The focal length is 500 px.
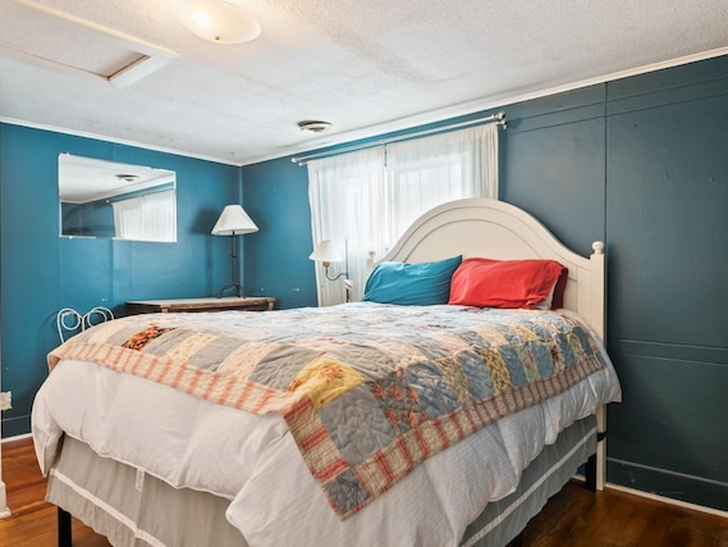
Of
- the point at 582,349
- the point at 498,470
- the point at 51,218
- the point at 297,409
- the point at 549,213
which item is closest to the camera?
the point at 297,409

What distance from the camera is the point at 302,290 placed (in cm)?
448

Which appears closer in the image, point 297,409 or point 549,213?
point 297,409

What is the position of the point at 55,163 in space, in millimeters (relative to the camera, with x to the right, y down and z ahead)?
(-2292, -818, 3695)

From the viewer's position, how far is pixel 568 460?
89.5 inches

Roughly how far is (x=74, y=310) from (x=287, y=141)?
212cm

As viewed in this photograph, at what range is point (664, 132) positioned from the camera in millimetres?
2688

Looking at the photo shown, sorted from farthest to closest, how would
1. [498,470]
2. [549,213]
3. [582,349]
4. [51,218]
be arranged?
[51,218] → [549,213] → [582,349] → [498,470]

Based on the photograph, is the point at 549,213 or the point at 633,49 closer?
the point at 633,49

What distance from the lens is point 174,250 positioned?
4.47 metres

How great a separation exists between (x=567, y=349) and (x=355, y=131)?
2.40 metres

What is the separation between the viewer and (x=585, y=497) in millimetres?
2640

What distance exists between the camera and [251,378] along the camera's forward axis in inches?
50.6

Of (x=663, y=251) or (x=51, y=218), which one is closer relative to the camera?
(x=663, y=251)

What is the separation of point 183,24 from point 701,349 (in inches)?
114

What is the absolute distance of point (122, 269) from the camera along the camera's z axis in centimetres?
410

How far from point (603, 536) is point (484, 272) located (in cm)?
138

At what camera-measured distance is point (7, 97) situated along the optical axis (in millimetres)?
3024

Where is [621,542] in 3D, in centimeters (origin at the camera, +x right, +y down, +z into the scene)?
(109, 114, 216)

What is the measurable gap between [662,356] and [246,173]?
3.83 m

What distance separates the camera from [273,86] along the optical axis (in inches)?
115

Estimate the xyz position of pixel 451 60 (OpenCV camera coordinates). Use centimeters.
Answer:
(45, -109, 261)

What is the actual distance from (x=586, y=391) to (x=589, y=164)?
4.41ft
